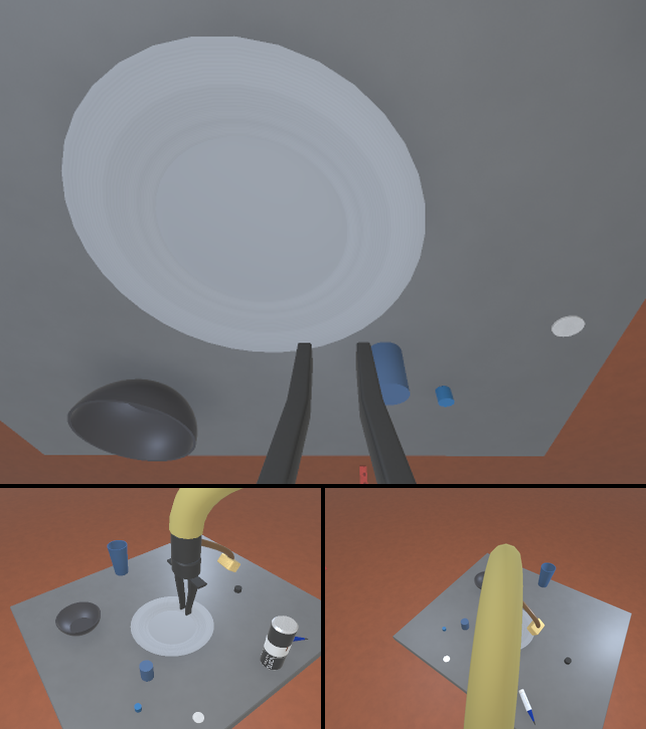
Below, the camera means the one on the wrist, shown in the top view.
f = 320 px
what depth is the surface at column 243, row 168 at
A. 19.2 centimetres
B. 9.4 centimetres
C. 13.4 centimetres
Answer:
A
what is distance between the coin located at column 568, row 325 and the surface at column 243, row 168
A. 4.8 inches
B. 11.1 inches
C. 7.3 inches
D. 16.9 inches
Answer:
B
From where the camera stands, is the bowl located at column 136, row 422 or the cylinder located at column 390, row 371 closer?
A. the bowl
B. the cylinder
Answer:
B
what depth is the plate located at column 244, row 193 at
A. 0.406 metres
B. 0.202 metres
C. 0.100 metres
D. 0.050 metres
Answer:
B
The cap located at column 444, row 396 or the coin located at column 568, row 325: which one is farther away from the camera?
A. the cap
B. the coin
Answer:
A
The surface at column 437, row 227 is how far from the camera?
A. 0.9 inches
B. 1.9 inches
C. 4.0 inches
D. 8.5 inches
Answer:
D
